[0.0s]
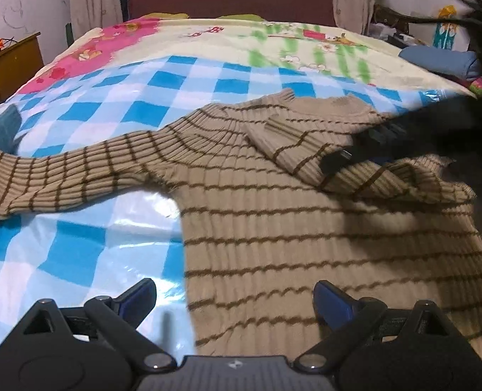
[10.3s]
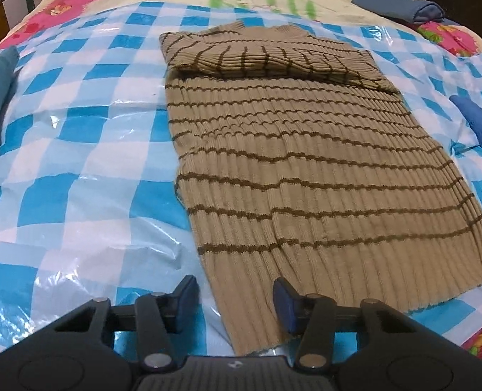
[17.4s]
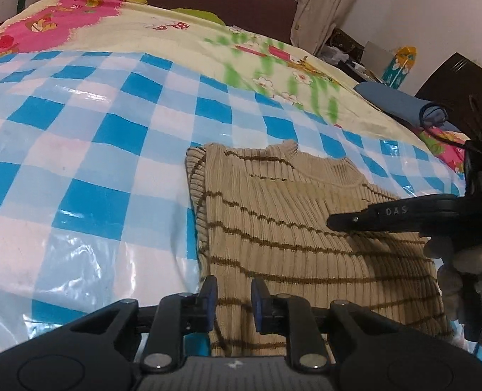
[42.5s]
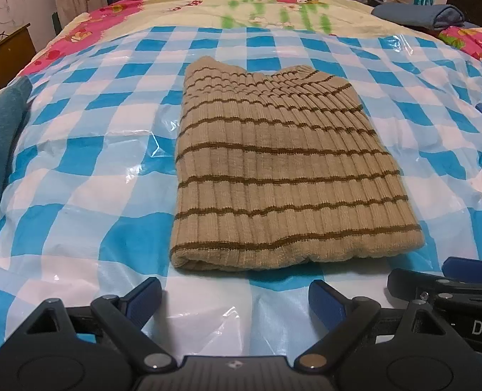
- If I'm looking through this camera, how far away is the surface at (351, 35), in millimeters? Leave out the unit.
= 541
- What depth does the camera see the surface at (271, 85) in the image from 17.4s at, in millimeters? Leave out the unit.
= 562
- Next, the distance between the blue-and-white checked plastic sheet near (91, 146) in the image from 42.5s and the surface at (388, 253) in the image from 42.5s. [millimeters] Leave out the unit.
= 316
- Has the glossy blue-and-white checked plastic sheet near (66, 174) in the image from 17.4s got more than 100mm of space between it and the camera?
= Yes.
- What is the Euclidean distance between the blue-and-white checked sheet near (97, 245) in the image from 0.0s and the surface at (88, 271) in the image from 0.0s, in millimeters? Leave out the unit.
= 25
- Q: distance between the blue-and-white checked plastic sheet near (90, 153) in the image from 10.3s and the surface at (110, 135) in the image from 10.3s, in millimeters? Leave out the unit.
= 32
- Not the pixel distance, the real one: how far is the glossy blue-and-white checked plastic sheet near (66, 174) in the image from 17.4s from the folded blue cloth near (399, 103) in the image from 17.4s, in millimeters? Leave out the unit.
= 1035
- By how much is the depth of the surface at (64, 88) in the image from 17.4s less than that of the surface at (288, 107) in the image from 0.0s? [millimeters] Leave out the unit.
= 92
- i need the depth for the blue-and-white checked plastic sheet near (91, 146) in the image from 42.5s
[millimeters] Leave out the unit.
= 274
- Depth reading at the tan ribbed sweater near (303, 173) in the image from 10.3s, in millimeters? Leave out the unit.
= 214
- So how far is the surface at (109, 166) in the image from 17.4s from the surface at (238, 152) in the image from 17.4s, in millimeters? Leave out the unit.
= 154
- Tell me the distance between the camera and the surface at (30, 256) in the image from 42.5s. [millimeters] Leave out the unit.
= 161
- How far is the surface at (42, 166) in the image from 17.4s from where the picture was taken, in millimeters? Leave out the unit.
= 187
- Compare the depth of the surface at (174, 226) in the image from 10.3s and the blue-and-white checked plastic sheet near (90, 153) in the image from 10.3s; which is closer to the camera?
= surface at (174, 226) in the image from 10.3s
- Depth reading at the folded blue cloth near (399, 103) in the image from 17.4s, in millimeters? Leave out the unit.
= 828
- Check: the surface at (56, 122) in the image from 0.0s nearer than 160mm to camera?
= No.
